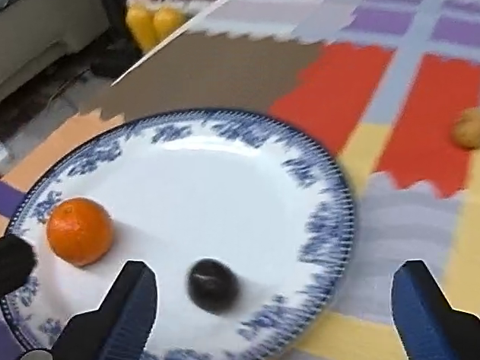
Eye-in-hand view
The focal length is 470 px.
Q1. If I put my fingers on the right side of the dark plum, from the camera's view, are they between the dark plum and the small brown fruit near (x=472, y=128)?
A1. Yes.

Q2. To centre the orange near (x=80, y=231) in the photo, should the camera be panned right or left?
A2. Left.

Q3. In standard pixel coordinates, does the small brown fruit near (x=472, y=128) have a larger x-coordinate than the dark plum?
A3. Yes.

